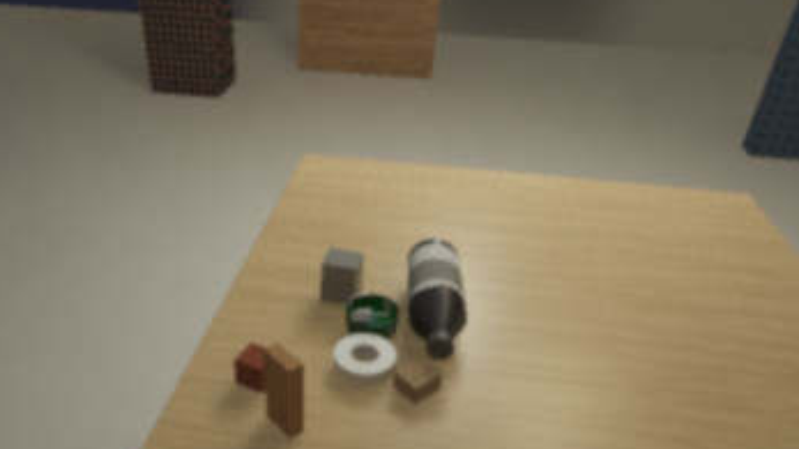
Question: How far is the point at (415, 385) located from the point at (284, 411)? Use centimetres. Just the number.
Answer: 14

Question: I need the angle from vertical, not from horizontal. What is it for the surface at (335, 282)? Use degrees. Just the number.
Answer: 0

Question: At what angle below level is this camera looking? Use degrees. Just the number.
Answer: 28

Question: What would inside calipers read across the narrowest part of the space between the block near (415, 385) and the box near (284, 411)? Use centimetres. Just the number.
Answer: 11

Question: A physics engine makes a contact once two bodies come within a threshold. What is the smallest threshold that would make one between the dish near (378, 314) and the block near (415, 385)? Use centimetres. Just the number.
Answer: 6

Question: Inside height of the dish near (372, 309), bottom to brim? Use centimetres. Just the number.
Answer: 2

